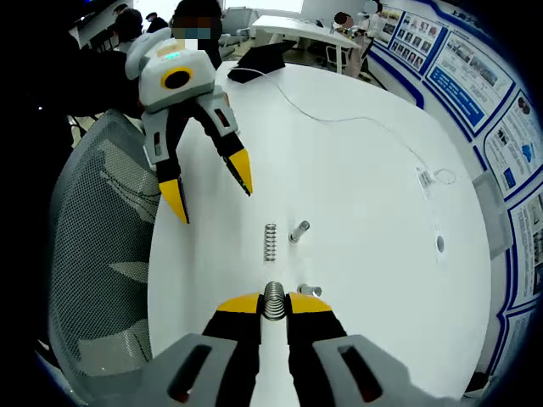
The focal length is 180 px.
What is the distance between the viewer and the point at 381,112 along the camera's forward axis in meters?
0.453

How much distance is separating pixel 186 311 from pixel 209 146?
0.927 ft

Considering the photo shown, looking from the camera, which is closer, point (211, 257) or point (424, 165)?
point (211, 257)

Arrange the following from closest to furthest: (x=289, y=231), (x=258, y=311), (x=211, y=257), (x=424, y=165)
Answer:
(x=258, y=311) < (x=211, y=257) < (x=289, y=231) < (x=424, y=165)

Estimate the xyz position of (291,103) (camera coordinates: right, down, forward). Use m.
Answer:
(0.040, -0.264, 0.388)

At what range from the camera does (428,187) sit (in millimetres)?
350

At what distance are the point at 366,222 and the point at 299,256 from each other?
0.447 feet

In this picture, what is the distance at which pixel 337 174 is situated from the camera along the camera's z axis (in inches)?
12.34

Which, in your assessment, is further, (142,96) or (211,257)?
(211,257)

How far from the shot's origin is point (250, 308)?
0.266 ft

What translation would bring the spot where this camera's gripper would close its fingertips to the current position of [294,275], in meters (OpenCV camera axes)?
(0.023, 0.028, 0.111)

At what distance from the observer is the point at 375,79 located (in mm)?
2429

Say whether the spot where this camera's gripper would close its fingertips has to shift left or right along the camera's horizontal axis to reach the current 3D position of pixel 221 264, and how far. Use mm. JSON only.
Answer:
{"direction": "left", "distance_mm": 78}

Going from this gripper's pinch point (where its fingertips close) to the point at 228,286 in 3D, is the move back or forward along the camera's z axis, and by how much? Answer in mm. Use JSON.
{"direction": "forward", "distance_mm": 94}

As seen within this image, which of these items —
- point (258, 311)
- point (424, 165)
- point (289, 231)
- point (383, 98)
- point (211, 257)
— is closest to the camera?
point (258, 311)

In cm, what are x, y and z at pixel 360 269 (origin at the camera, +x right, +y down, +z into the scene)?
(13.4, 9.3, 24.9)

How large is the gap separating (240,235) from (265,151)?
0.526ft

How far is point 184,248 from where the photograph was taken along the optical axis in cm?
23.1

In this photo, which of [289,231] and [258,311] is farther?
[289,231]

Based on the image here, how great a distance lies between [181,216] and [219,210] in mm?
101

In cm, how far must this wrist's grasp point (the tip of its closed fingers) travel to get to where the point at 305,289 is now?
9.5

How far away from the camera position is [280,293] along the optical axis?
0.387 feet

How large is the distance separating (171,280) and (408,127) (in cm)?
77.5

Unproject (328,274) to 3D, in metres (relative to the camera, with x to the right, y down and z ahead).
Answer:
(0.078, 0.093, 0.241)

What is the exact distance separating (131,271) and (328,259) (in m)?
0.496

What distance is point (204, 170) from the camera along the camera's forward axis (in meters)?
0.285

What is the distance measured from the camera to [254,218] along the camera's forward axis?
0.262 m
